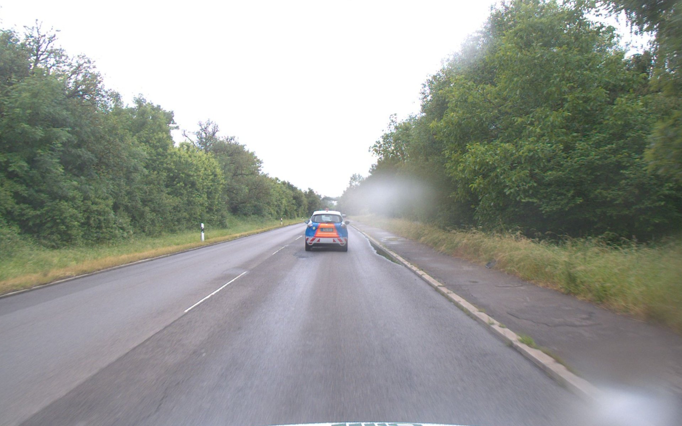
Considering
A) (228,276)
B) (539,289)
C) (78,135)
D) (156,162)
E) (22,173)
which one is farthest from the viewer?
(156,162)

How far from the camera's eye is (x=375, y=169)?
7976 cm

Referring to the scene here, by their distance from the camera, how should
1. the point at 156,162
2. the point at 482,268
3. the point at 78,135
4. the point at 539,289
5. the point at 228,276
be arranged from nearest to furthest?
the point at 539,289 → the point at 228,276 → the point at 482,268 → the point at 78,135 → the point at 156,162

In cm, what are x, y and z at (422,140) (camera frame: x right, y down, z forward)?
(375, -320, 2644)

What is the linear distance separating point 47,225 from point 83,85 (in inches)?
250

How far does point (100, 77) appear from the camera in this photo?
27.9 metres

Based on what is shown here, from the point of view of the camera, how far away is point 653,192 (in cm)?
1467

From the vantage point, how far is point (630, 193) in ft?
48.5

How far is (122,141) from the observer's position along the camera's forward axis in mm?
32632

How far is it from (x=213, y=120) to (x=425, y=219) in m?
37.9

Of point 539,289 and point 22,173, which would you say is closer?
point 539,289

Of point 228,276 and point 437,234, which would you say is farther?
point 437,234

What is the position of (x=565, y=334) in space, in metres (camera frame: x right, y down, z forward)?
(2.68, 1.39, 6.85)

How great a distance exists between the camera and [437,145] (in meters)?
26.1

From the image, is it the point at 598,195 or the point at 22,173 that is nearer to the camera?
the point at 598,195

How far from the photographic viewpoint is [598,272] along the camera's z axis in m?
9.26

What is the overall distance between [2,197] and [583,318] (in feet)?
68.1

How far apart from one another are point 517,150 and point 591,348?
461 inches

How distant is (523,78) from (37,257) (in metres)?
17.0

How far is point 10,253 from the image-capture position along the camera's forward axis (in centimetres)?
1861

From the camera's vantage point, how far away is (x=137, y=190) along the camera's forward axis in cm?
3166

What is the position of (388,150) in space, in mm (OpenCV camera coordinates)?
(5648, -7206, 68723)

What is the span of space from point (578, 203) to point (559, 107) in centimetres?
321
